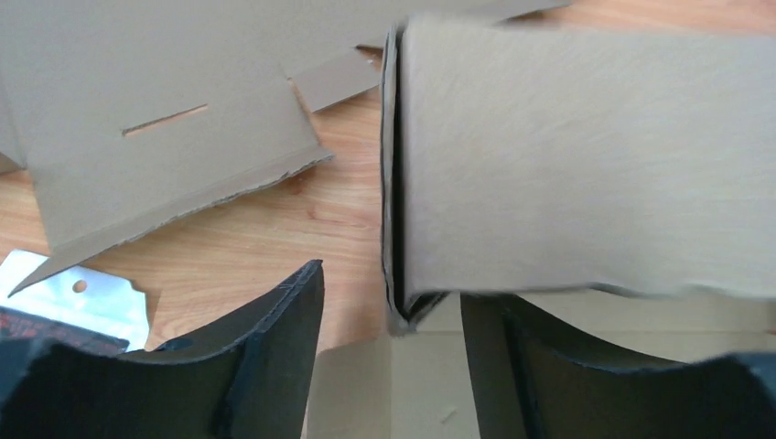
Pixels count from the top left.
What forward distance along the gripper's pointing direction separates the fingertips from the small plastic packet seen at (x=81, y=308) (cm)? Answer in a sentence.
Looking down the gripper's axis, the fingertips are behind the small plastic packet seen at (x=81, y=308) by 2.6 cm.
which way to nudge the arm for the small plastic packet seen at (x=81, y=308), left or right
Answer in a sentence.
To line up with the small plastic packet seen at (x=81, y=308), the gripper must shift left.
